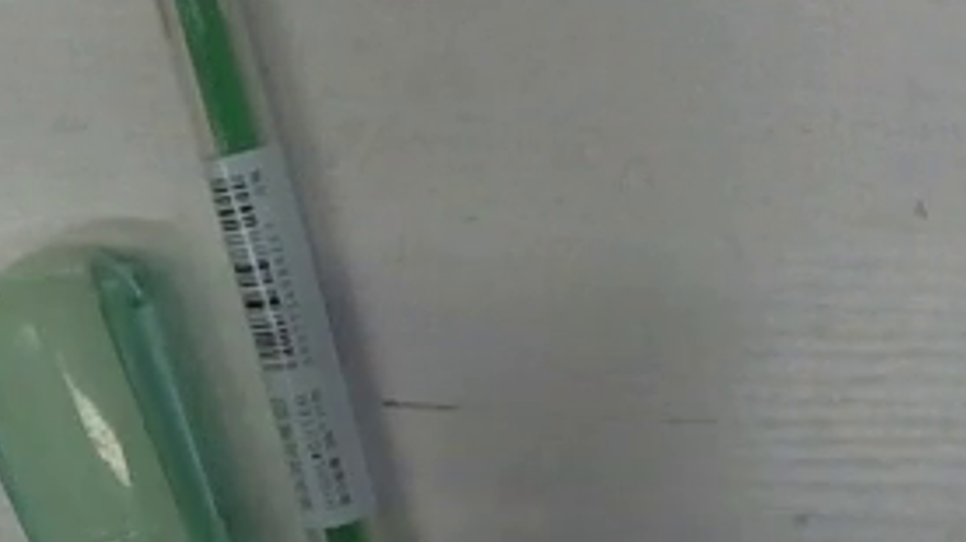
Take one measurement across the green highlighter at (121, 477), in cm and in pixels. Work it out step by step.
Real size ≈ 2.7 cm
Endpoints: (21, 526), (208, 437)
Size in pixels = sqrt((208 - 21)^2 + (526 - 437)^2) = 207 px
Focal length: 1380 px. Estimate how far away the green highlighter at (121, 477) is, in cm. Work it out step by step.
Distance from the camera = focal length * real size / size in pixels = 1380 * 2.7 / 207 = 18.0 cm
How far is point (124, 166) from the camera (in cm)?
17.1
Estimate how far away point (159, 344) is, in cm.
17.4
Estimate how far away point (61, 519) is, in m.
0.179
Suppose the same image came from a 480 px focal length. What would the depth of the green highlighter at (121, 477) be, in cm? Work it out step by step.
Distance from the camera = focal length * real size / size in pixels = 480 * 2.7 / 207 = 6.3 cm
